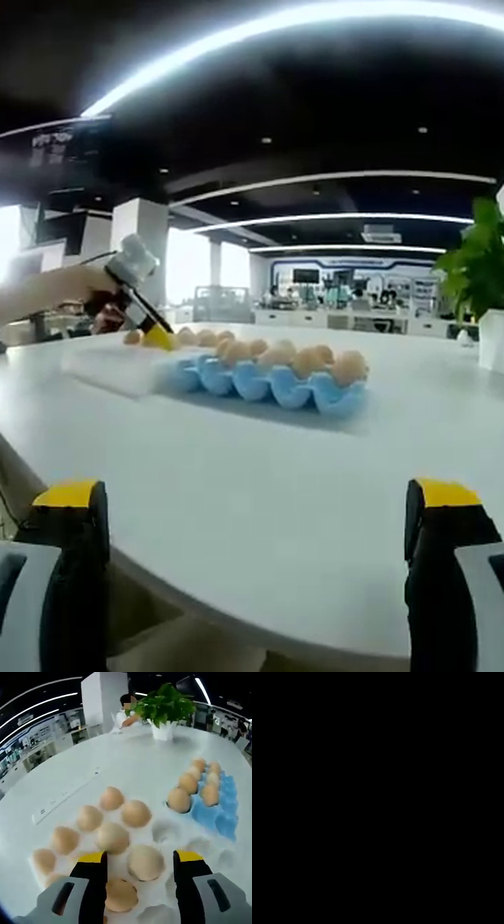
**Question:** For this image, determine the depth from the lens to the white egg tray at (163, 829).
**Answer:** 141 millimeters

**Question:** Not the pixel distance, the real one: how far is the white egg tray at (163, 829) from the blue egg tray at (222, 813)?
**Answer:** 115 millimeters

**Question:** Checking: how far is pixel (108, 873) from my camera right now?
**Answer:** 103 millimeters

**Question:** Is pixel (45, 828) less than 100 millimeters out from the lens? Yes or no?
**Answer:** no

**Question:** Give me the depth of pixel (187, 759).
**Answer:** 363 millimeters

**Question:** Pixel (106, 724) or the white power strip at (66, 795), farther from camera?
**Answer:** pixel (106, 724)

